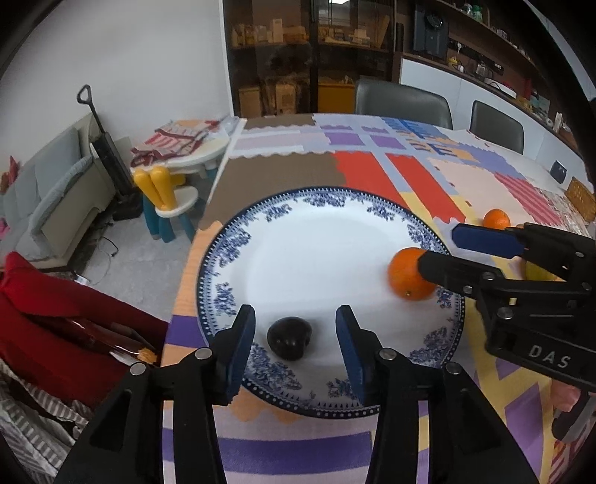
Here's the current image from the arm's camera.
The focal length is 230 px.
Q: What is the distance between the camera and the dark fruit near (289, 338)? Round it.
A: The distance from the camera to the dark fruit near (289, 338) is 13 centimetres.
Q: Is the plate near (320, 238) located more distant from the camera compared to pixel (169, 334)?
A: yes
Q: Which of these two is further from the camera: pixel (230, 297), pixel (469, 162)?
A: Comparing pixel (230, 297) with pixel (469, 162), the object at greater depth is pixel (469, 162).
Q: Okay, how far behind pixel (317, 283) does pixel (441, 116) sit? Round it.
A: Pixel (441, 116) is more remote from the camera than pixel (317, 283) by 36 centimetres.
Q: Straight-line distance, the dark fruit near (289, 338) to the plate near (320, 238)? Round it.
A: As the crow flies, the dark fruit near (289, 338) to the plate near (320, 238) is 11 centimetres.
